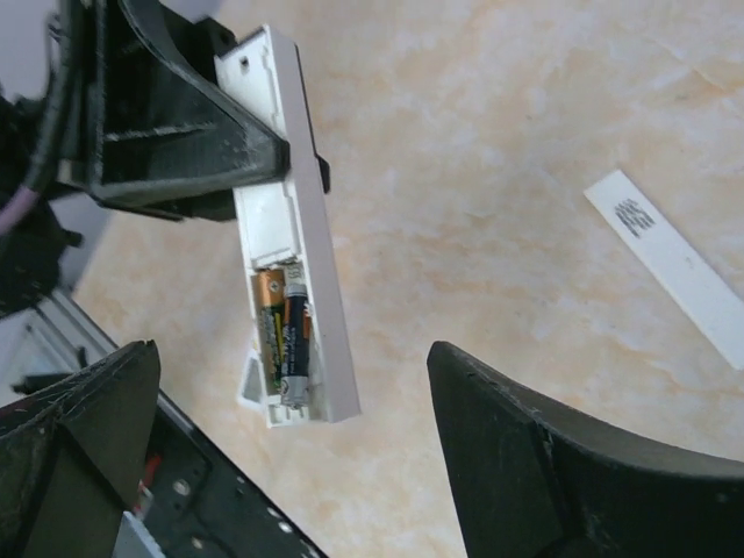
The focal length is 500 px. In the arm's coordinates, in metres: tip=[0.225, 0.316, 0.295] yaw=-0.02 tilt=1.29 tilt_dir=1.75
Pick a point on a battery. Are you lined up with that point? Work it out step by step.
Battery: pixel (294, 383)
Spot straight below the gripper: (336, 367)
Gap right in the picture ≈ -0.013 m
Gap up in the picture ≈ -0.005 m
Picture right, in the arm's axes = (cos(yaw), sin(yaw)) = (cos(-0.02), sin(-0.02)) = (1.000, -0.020)
Picture up, in the arm's axes = (-sin(yaw), cos(yaw)) = (0.020, 1.000)
Move = gap right * picture right + gap up * picture up = -0.013 * (1.000, -0.020) + (-0.005) * (0.020, 1.000) = (-0.013, -0.005) m
Target = tip + move = (0.225, 0.316) + (-0.013, -0.005) = (0.212, 0.311) m
Length of the move = sqrt((-0.013)^2 + (-0.005)^2) = 0.014 m
Lined up (within 0.02 m)? 0.014 < 0.02, so yes
